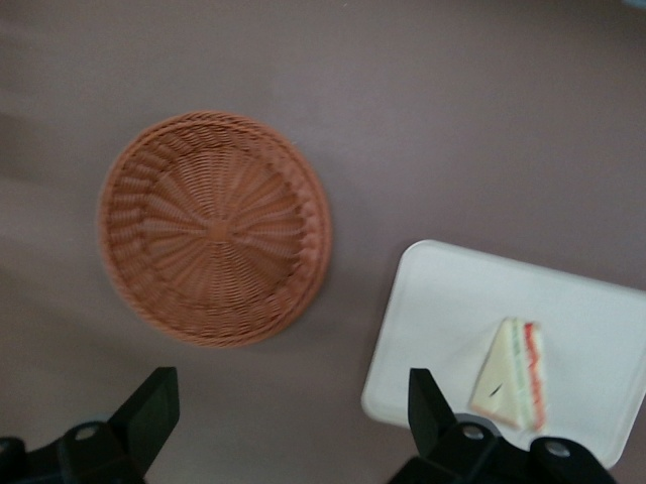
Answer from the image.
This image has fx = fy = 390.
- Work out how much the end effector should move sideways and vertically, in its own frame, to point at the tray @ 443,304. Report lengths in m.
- right by 0.176 metres / down by 0.087 metres
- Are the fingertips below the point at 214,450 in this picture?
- no
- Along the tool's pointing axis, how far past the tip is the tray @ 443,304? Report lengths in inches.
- 14.3 inches
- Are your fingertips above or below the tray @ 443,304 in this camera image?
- below
